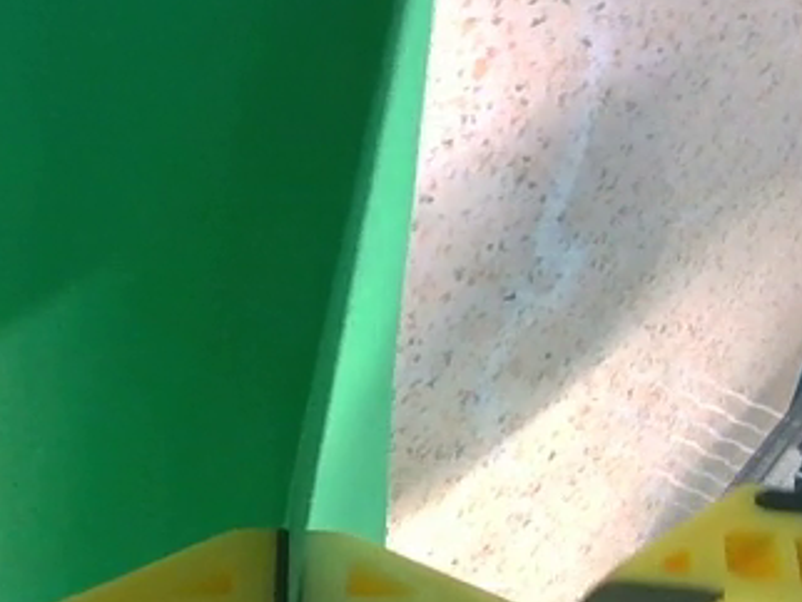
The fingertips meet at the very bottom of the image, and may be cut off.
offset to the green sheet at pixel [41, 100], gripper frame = left by 0.02 m, up by 0.04 m, forward by 0.02 m
